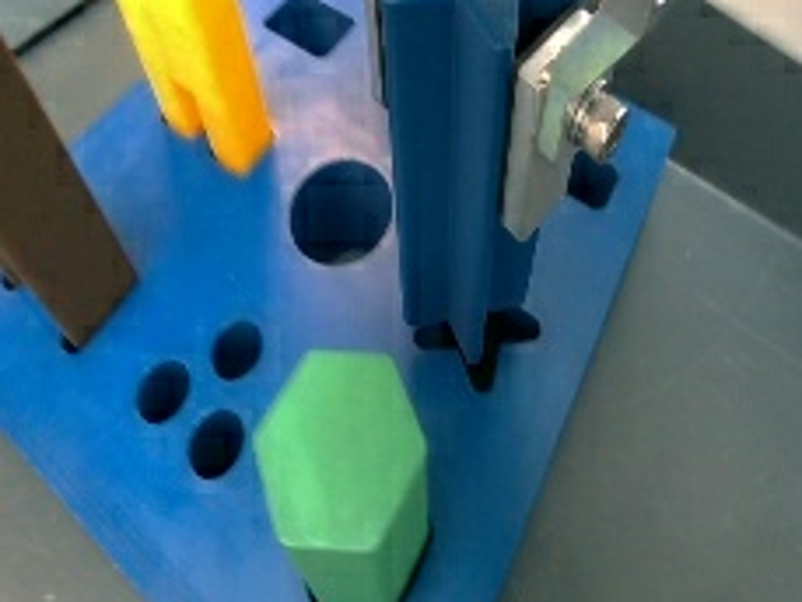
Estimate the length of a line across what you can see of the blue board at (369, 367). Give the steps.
Actual size ≈ 17.6 cm
Edges: (124, 243), (549, 458)
Size in pixels = √((549 − 124)² + (458 − 243)²) = 476 px
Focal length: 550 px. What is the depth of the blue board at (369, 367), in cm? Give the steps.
Depth = focal length × actual size / size in pixels = 550 × 17.6 / 476 = 20.3 cm
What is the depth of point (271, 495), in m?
0.123
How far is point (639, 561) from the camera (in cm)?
21.1
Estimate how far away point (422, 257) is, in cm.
16.0
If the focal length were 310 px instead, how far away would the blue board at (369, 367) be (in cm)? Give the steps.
Depth = focal length × actual size / size in pixels = 310 × 17.6 / 476 = 11.5 cm
